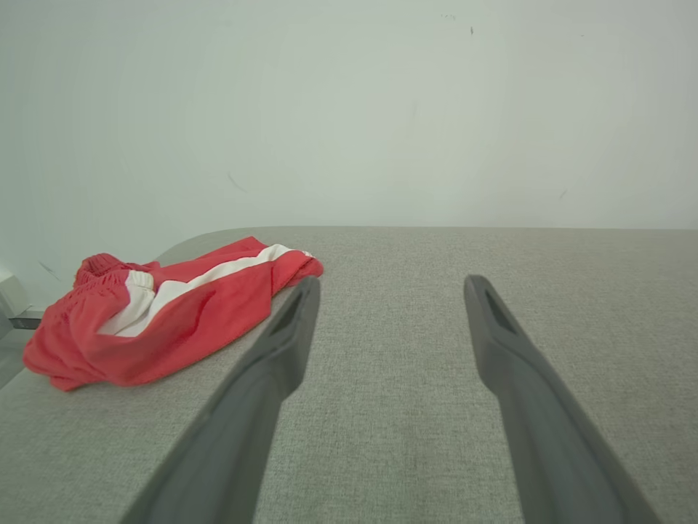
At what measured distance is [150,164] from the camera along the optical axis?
2.212ft

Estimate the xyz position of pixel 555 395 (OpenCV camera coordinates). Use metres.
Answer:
(0.041, 0.026, 0.064)

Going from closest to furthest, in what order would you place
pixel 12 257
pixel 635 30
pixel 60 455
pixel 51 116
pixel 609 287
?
1. pixel 60 455
2. pixel 609 287
3. pixel 635 30
4. pixel 51 116
5. pixel 12 257

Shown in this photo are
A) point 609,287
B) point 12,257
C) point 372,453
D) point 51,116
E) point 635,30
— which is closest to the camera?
point 372,453

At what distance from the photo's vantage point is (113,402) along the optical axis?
0.845 feet

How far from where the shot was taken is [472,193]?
61.1cm

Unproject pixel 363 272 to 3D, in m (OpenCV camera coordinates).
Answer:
(0.015, 0.011, 0.364)

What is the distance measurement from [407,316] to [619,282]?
21.4 centimetres

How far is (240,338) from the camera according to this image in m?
0.296

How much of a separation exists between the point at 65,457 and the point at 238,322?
0.135m

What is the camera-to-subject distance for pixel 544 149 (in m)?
0.562

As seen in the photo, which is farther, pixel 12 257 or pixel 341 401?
pixel 12 257

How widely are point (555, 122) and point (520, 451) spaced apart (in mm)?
622

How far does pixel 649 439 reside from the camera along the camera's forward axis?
0.183 metres

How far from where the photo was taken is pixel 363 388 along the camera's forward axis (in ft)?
0.780

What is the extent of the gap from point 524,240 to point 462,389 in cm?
25.5

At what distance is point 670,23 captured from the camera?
1.508 feet

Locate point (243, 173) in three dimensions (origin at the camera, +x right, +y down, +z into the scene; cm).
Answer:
(-18.5, -15.7, 65.6)

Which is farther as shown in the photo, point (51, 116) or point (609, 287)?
point (51, 116)

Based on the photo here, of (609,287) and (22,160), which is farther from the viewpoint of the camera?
(22,160)

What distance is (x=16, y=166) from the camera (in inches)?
28.16

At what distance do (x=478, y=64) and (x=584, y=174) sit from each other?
258 millimetres

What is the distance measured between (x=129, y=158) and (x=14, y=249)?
0.386 m
